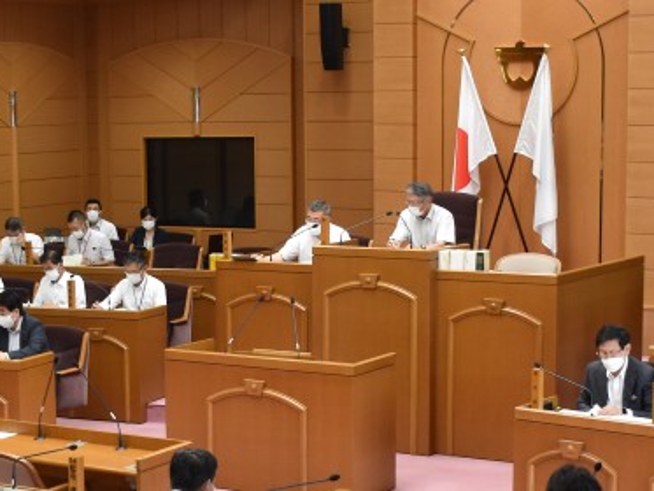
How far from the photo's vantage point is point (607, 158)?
11.2 metres

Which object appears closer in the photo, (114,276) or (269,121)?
(114,276)

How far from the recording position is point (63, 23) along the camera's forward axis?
52.0ft

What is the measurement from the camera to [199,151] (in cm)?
1559

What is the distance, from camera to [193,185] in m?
15.7

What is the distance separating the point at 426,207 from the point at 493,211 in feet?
5.40

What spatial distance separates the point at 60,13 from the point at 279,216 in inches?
124

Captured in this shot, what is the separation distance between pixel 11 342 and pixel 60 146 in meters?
6.57

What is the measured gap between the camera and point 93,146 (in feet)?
53.1

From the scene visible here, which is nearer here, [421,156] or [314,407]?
[314,407]

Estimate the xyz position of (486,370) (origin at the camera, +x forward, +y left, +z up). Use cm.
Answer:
(877, -91, -72)

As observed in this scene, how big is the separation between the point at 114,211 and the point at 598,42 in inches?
264

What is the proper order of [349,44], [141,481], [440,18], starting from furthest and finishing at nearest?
[349,44]
[440,18]
[141,481]

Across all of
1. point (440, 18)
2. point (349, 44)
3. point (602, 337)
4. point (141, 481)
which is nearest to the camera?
point (141, 481)

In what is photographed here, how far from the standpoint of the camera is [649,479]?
6915mm

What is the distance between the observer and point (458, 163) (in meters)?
11.4

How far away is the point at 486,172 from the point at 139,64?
5459 mm

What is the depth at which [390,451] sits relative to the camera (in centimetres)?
824

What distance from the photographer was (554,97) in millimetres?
11196

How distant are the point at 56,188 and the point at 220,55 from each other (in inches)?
87.5

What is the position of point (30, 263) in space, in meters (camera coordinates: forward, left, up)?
(12.69, 2.46, -0.15)

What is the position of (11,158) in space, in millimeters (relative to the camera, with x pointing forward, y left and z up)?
(15100, 3111, 856)

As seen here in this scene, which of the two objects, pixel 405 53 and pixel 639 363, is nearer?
pixel 639 363
